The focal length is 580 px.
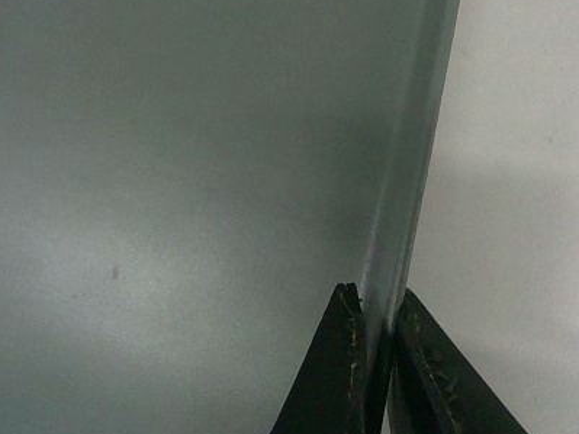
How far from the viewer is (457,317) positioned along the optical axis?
5.11 inches

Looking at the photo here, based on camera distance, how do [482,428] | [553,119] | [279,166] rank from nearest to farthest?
[482,428] → [279,166] → [553,119]

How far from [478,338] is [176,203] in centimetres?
7.2

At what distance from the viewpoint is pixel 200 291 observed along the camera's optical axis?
0.117 m

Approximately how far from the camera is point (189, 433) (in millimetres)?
113

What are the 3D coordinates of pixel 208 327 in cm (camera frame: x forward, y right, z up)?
(11.5, -1.6, -2.1)

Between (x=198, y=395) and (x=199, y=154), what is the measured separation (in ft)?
0.157

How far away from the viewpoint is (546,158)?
0.141 m

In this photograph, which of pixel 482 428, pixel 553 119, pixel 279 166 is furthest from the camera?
pixel 553 119

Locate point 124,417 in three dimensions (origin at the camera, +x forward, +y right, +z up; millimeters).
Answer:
(117, -32, -39)

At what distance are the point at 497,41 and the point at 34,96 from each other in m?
0.119

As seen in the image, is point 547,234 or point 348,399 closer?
point 348,399

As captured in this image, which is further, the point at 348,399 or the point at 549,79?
the point at 549,79

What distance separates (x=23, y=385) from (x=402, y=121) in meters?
0.096

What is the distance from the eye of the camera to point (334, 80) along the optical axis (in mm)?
119

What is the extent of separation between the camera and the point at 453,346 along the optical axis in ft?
0.274

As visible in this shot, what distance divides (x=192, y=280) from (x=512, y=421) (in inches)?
2.62

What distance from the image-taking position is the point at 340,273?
11.2cm

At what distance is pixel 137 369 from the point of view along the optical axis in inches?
4.62

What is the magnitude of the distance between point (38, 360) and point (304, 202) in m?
0.064

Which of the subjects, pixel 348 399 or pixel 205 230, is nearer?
pixel 348 399

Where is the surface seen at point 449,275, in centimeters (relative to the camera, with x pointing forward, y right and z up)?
(13.1, 3.6, -1.3)

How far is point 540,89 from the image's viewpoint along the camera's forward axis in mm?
146
